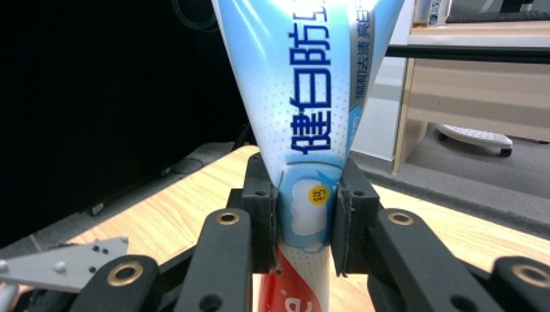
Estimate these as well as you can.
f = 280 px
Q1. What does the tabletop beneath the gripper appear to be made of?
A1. Light-coloured wood or wood laminate.

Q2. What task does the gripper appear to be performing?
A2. The gripper appears to be grasping and holding a tube of toothpaste.

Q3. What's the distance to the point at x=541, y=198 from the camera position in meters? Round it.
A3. 1.3

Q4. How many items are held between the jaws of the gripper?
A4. There is one item held between the jaws.

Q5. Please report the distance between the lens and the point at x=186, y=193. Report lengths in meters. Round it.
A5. 0.5

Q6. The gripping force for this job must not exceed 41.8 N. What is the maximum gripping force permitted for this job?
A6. The maximum permitted gripping force is 41.8 N.

